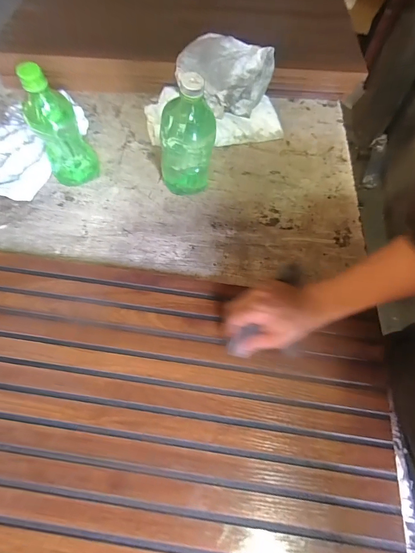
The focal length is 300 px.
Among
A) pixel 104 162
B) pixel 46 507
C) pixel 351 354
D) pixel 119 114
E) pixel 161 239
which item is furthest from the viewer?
pixel 119 114

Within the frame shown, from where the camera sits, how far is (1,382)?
1.262 ft

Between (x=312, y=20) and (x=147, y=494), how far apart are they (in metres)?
0.991

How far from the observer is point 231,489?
0.338 m

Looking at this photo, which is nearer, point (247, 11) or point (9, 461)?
point (9, 461)

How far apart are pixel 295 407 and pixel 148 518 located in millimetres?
208

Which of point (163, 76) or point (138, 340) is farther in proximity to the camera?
point (163, 76)

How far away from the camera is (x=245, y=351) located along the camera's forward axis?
39.0 centimetres

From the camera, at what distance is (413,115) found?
1.519 meters

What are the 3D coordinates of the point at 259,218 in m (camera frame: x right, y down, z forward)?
(0.093, -0.103, 0.531)

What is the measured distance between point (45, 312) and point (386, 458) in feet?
1.559

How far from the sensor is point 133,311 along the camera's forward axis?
428mm

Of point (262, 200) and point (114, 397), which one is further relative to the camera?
point (262, 200)

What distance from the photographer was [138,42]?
681 millimetres

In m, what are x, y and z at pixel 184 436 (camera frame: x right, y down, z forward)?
(-0.027, 0.192, 0.361)

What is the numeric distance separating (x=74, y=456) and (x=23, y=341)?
166mm

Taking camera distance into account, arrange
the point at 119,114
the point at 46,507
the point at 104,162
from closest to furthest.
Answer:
1. the point at 46,507
2. the point at 104,162
3. the point at 119,114

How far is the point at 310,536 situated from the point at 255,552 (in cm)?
6.2

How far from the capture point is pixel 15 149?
1.868 feet

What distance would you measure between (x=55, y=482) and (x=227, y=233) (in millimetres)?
408

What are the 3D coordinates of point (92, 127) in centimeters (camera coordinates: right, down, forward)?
(-23.9, -31.1, 62.8)

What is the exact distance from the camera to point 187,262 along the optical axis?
1.593 ft

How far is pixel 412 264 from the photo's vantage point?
0.326 metres
